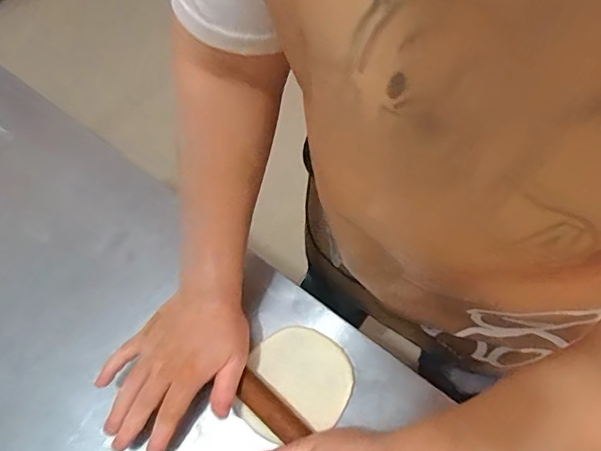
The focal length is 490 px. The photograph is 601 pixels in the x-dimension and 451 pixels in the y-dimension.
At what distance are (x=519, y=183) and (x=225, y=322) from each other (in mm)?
320

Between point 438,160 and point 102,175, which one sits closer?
point 438,160

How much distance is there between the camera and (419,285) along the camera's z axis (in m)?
0.417

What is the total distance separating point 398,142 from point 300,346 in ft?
1.037

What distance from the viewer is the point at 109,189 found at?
0.605 meters

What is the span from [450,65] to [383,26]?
0.034 m

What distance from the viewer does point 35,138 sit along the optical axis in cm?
65.4

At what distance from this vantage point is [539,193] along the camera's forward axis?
206 millimetres

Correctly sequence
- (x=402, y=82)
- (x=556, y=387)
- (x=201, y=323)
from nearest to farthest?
(x=402, y=82) < (x=556, y=387) < (x=201, y=323)

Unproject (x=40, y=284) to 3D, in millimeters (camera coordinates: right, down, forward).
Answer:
(-285, 67, 561)

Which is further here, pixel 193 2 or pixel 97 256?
pixel 97 256

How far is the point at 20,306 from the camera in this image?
21.70 inches

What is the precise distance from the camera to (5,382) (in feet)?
1.697

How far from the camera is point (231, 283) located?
462 millimetres

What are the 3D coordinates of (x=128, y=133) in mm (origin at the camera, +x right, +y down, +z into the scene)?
(-629, -333, 1891)

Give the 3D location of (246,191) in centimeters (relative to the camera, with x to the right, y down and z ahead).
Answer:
(-4.6, -2.9, 43.6)

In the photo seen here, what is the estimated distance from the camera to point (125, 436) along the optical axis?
455 millimetres

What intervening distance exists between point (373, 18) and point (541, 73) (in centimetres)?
7.7

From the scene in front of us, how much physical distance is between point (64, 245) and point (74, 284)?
50 mm

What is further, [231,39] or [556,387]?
[231,39]

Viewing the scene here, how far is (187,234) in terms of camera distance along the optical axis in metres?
0.436

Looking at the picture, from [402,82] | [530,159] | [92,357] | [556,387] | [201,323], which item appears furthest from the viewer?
[92,357]

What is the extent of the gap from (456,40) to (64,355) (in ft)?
1.638
